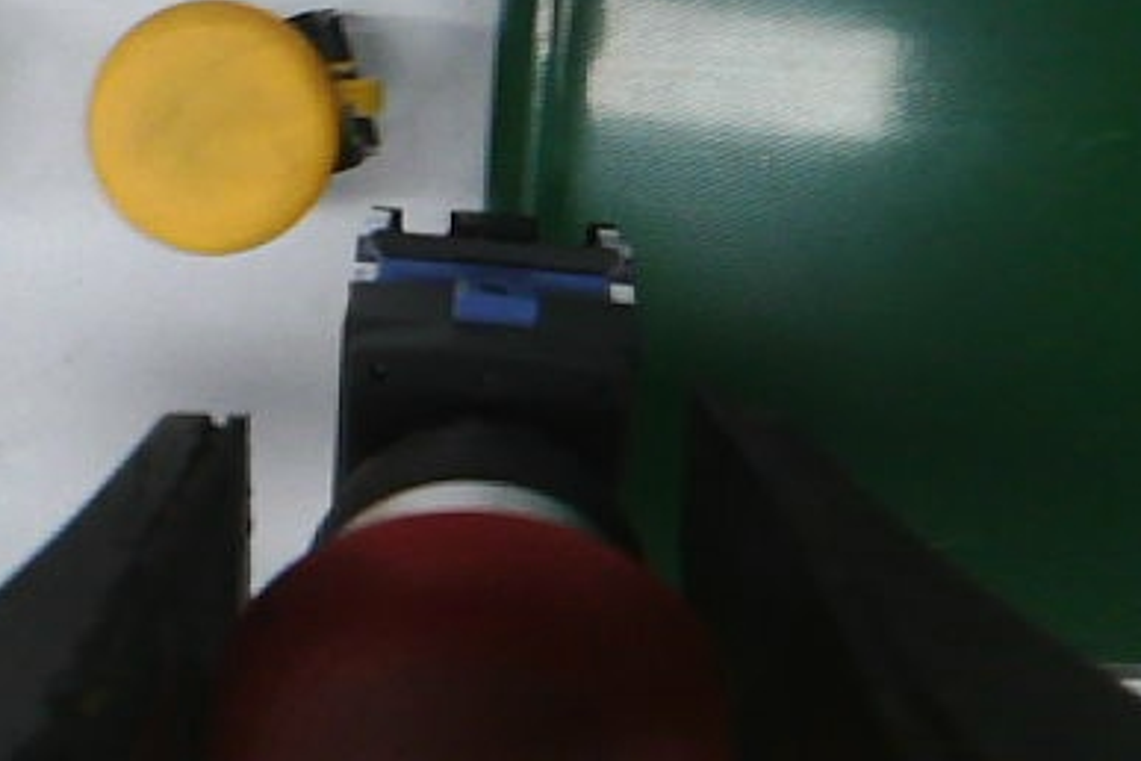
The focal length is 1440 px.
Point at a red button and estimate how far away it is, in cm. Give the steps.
Position in the image: (470, 732)
Edge pixels: (213, 732), (726, 732)
Apparent size = 726 − 213 = 513 px
Real size ≈ 3.7 cm
Distance from the camera = focal length × real size ÷ apparent size = 1440 × 3.7 ÷ 513 = 10.4 cm
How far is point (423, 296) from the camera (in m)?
0.15
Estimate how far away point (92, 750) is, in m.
0.08
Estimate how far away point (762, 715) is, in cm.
10.5
